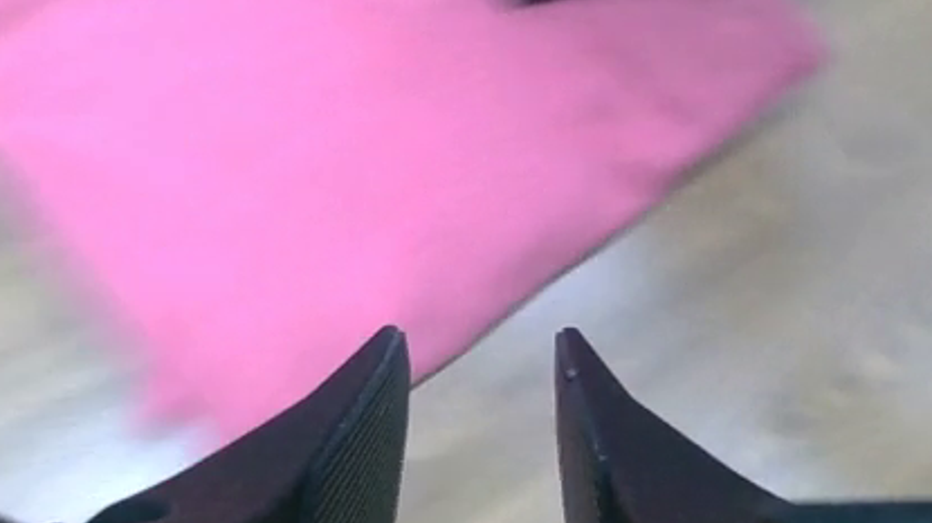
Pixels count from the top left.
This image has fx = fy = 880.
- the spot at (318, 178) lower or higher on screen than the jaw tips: higher
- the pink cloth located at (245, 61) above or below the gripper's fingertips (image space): above
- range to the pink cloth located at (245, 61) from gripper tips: 19 centimetres
